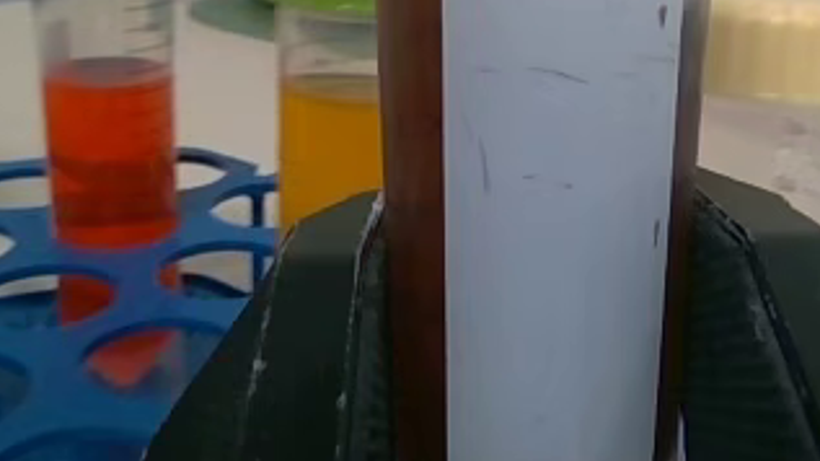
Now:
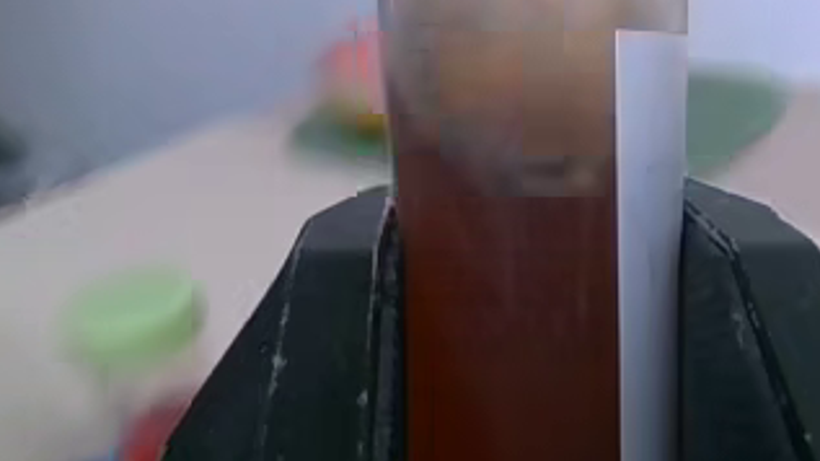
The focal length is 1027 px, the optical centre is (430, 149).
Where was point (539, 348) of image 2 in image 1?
moved
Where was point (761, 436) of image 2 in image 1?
on the gripper
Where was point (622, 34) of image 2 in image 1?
moved
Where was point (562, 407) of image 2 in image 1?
moved
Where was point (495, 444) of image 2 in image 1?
moved
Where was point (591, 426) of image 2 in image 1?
moved
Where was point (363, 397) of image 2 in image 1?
on the gripper
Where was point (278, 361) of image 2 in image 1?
on the gripper
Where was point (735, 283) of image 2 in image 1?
on the gripper
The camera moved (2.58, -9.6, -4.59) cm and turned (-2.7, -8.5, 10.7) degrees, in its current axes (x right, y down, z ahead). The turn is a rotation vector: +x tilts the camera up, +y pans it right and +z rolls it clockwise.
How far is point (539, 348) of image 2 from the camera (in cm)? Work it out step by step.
Match in image 1: it moved, so can't triangulate
Depth by eye: about 7.7 cm
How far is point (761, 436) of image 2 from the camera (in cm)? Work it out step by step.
Match in image 1: it moves with the camera, so can't triangulate
Depth by eye: about 6.5 cm
